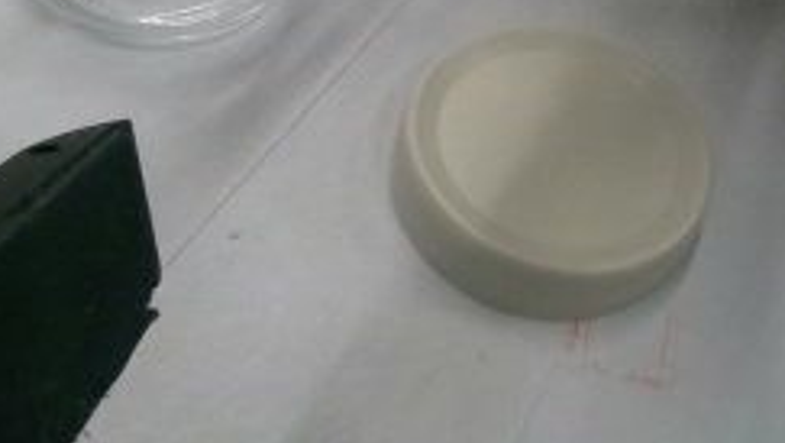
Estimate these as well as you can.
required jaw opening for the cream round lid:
8.1 centimetres
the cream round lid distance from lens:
17.4 centimetres
